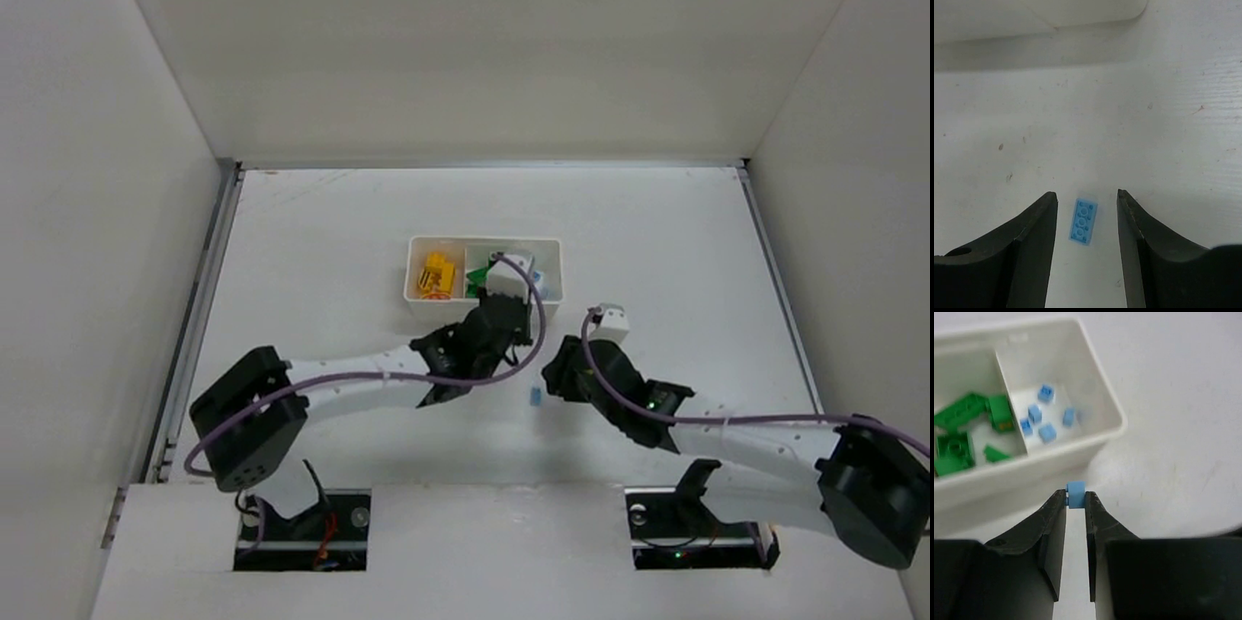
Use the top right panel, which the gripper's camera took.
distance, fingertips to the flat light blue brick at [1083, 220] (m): 0.06
